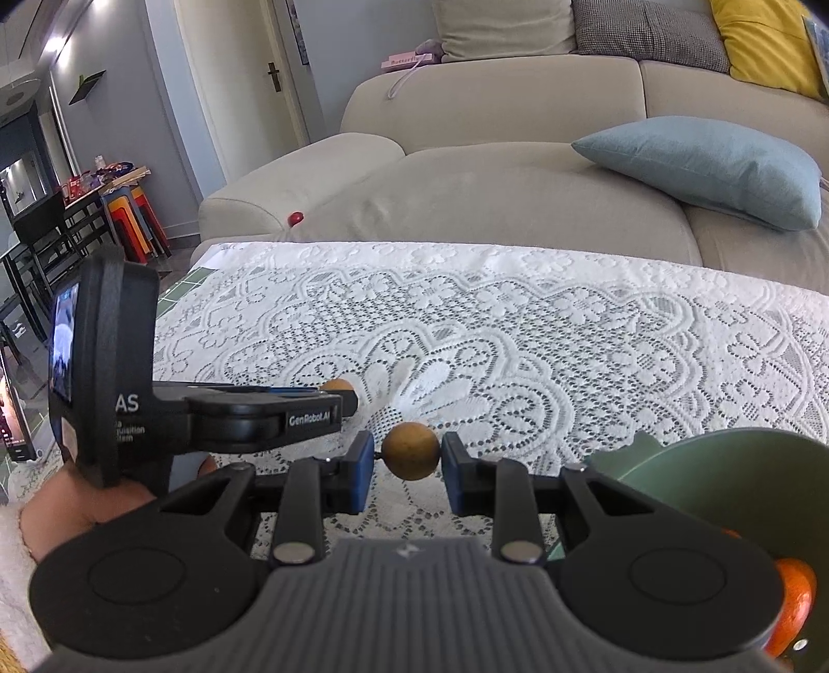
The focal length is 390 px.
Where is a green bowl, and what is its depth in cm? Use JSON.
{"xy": [718, 489], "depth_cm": 11.8}
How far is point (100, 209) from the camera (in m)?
2.21
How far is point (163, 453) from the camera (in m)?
0.12
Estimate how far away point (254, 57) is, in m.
2.03
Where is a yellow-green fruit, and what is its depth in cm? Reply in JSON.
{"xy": [410, 452], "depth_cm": 13.7}
